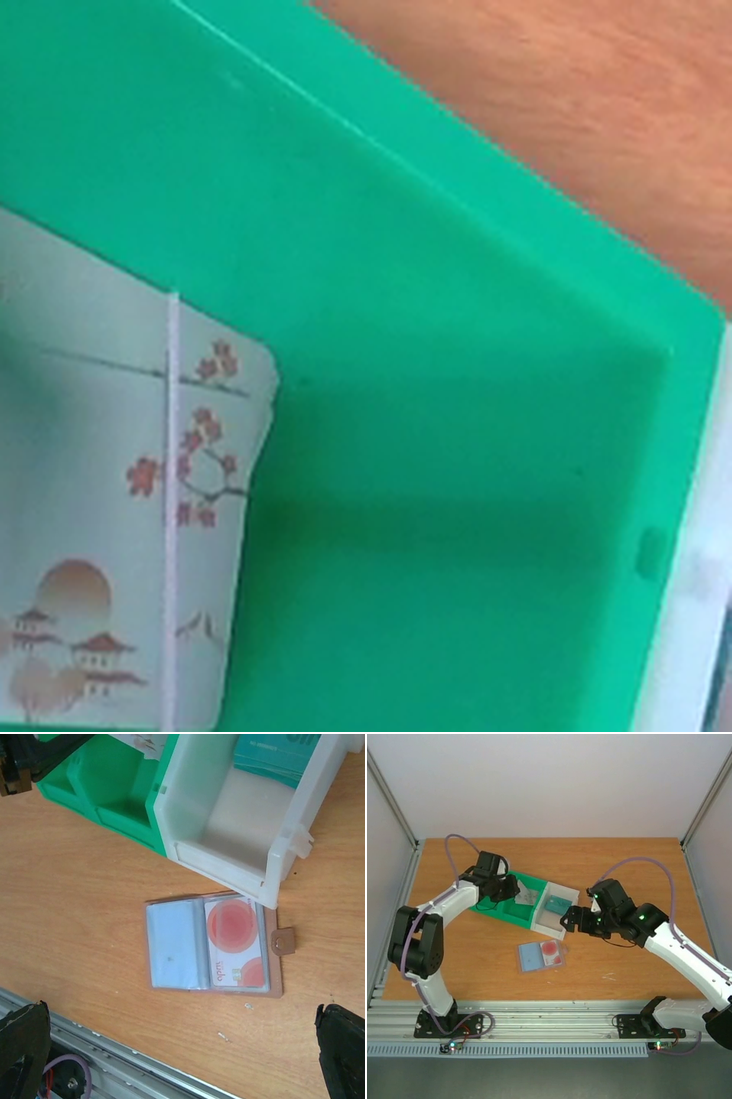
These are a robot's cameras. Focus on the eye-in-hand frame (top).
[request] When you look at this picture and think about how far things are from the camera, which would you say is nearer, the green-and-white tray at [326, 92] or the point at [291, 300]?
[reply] The green-and-white tray at [326, 92] is closer.
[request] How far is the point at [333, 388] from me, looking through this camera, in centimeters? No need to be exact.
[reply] I'd say 21cm.
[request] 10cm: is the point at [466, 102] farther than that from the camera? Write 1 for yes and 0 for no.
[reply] 1
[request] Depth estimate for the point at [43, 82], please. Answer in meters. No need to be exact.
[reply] Somewhere near 0.14m.
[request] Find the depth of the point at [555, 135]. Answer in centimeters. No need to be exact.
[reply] Looks like 28cm.
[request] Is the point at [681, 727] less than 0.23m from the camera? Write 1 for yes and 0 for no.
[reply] 1
